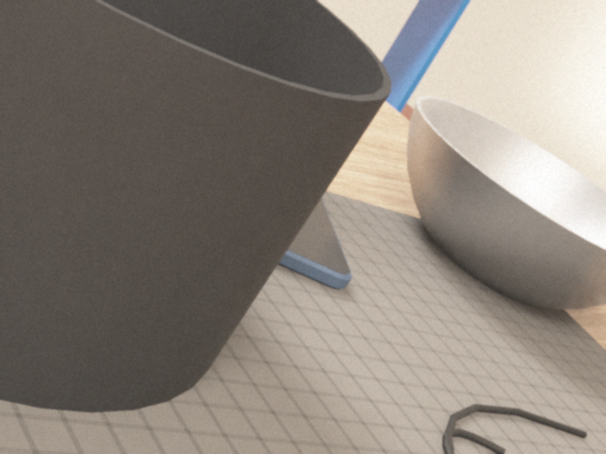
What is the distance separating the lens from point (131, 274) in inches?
12.66

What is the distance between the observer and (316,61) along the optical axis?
0.437 metres

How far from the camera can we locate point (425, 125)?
2.096ft

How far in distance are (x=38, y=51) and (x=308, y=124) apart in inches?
3.05

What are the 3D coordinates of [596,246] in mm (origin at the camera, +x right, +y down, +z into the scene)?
(148, 10, 599)

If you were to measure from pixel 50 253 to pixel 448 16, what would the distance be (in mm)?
1610

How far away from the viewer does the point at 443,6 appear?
6.273 feet

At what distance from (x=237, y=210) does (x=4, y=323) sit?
0.228 feet

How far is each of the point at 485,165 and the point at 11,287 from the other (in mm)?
481

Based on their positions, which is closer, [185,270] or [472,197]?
[185,270]

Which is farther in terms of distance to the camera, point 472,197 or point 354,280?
point 472,197

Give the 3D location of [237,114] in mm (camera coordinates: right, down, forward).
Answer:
(-17, -29, 306)

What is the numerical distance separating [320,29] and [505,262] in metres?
0.227

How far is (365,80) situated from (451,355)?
18.0 cm

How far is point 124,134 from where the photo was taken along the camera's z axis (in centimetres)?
29.6

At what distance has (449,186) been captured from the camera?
0.622m

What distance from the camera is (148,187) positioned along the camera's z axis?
1.008 ft

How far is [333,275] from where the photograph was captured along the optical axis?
52.9 cm

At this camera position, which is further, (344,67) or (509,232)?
(509,232)

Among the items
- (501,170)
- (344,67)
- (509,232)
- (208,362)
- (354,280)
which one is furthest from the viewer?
(501,170)

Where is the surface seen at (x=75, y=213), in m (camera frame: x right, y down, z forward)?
(-0.058, -0.004, 0.304)

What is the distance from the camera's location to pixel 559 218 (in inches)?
29.39

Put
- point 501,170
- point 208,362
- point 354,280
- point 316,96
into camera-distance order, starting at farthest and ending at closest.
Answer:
point 501,170 → point 354,280 → point 208,362 → point 316,96
